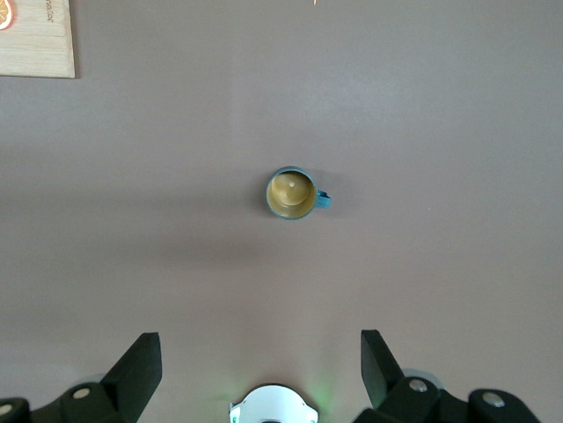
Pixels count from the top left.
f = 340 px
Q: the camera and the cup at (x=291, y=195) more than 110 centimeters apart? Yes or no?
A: no
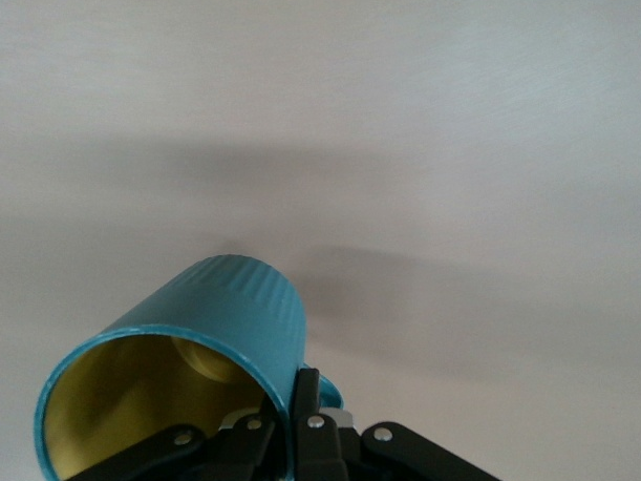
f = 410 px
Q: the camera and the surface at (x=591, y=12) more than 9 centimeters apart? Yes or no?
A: yes
